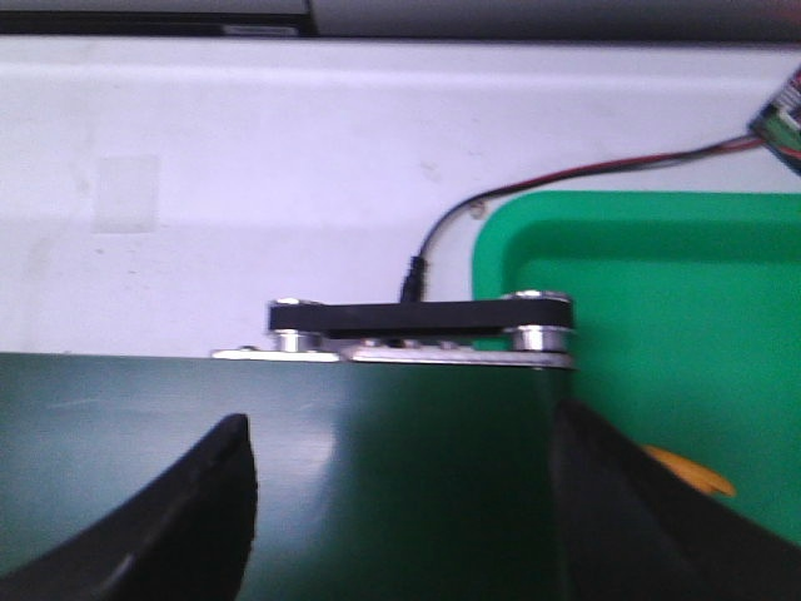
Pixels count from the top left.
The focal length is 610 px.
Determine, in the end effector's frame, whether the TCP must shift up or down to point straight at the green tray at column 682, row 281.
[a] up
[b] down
b
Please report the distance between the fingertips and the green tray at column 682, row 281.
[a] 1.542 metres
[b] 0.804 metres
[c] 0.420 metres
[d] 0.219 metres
d
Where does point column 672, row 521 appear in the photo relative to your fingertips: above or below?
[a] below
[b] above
a
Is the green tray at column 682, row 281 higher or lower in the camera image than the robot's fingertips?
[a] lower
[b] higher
b
